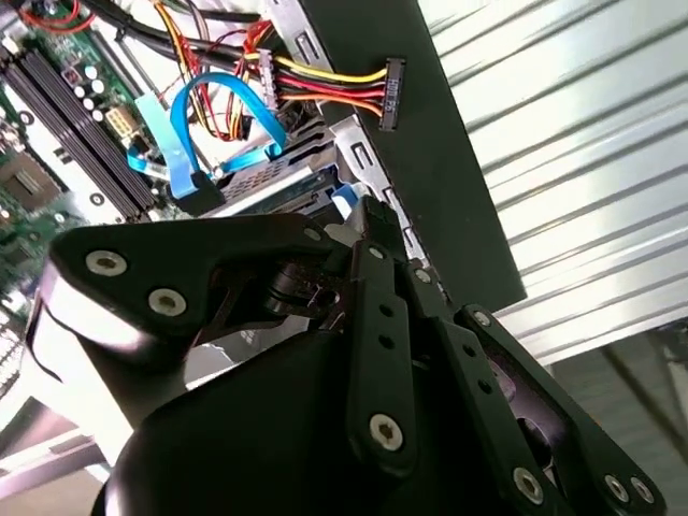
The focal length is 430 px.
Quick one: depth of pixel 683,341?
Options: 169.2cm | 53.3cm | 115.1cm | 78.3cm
53.3cm

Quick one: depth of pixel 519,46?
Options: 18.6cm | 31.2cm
31.2cm

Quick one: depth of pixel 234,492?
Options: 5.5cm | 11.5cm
5.5cm

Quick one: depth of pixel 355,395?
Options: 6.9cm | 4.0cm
6.9cm

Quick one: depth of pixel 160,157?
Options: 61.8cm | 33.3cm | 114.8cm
33.3cm

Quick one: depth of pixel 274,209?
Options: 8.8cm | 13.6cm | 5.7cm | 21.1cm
21.1cm

